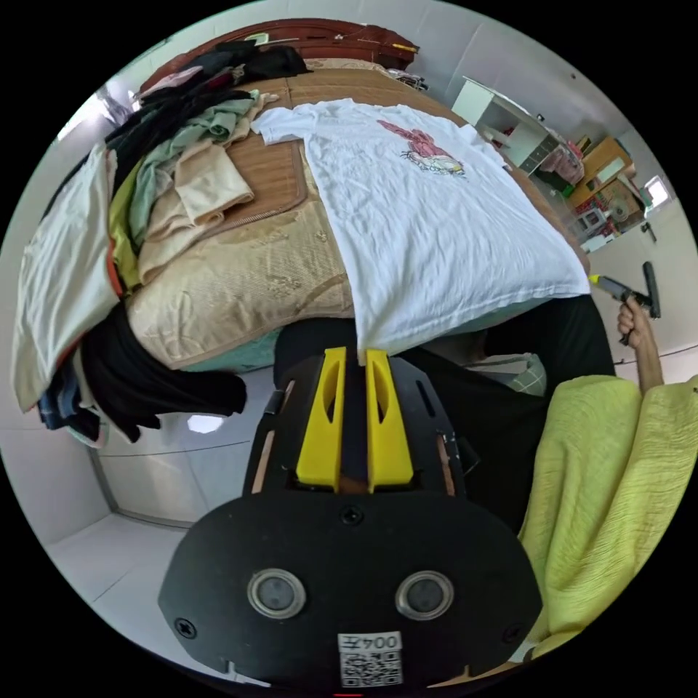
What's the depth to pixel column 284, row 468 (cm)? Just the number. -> 6.2
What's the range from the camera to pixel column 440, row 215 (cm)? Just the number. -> 29.3
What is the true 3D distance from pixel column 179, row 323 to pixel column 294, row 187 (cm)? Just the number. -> 29.1
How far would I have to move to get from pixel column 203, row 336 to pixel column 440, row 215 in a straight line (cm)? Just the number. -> 42.2
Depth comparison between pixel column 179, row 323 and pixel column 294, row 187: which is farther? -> pixel column 294, row 187
